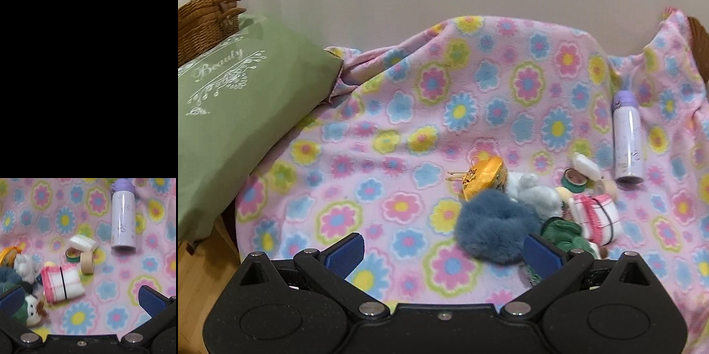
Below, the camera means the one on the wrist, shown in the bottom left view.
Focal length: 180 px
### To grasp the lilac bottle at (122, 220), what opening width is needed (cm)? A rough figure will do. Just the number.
6

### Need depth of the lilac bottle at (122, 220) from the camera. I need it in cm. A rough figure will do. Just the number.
41

